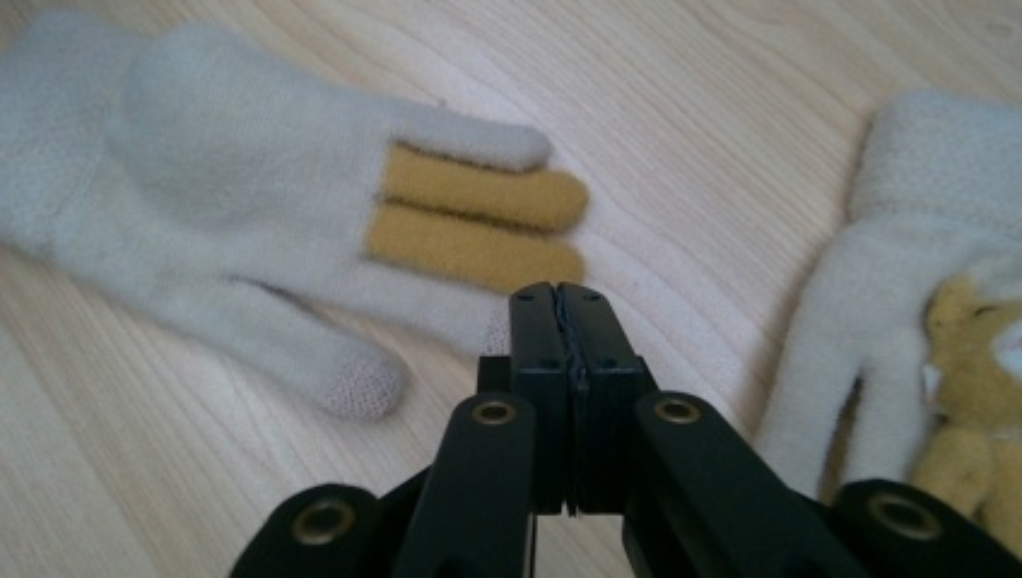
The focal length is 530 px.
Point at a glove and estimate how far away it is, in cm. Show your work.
Location: (235, 189)
Endpoints: (232, 355), (319, 80)
Apparent size = √((319 - 232)² + (355 - 80)²) = 288 px
Physical size ≈ 9.0 cm
Depth = focal length × physical size / apparent size = 530 × 9.0 / 288 = 16.6 cm
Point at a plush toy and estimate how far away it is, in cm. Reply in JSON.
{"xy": [970, 463], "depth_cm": 13.4}
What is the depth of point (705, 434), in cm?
6.4
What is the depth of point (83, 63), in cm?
16.4
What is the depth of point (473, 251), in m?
0.162
